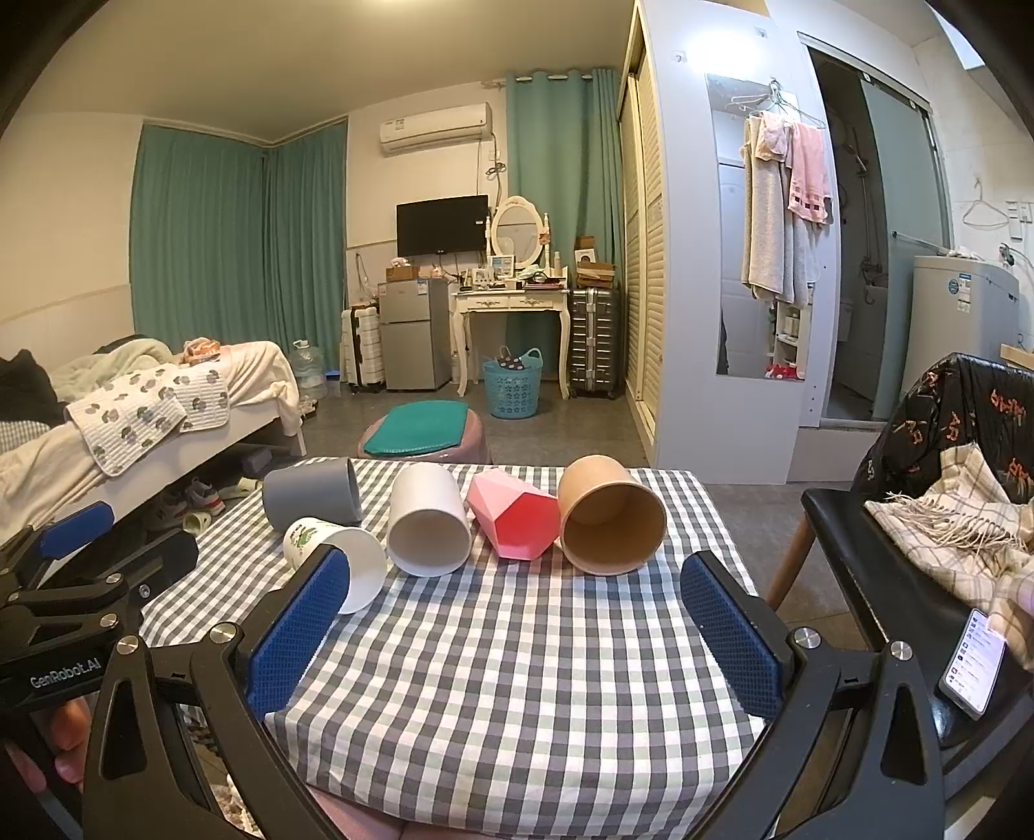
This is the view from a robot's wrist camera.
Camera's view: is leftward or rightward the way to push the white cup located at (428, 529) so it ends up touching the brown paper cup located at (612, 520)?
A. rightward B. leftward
A.
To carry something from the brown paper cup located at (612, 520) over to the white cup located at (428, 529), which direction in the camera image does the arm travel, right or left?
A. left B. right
A.
